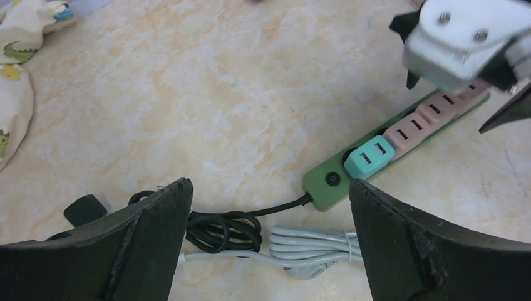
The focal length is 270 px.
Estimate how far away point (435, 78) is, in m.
0.154
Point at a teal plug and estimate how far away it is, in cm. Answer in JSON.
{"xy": [373, 155], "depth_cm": 26.0}
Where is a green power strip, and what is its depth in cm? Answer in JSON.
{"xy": [325, 181], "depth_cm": 30.4}
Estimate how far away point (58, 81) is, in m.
0.447
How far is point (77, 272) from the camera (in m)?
0.062
